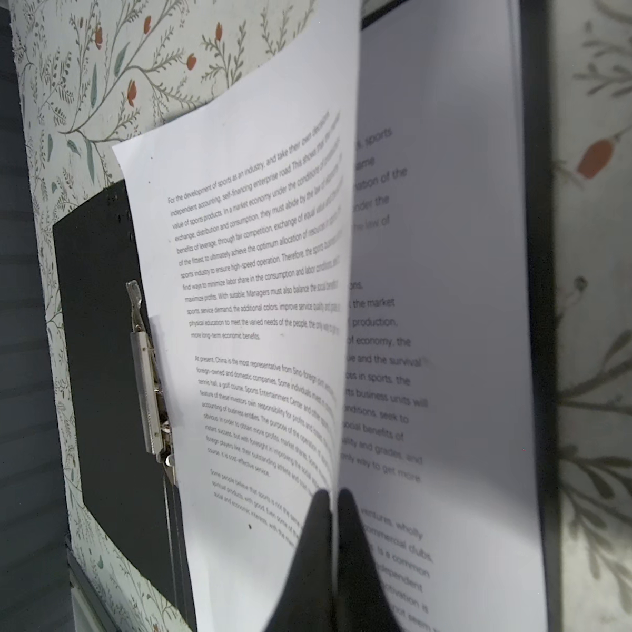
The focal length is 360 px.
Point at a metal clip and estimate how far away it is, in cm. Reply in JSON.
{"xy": [158, 437], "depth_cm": 22.0}
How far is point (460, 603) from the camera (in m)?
0.12
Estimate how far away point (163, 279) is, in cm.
21.7
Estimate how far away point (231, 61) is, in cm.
17.1
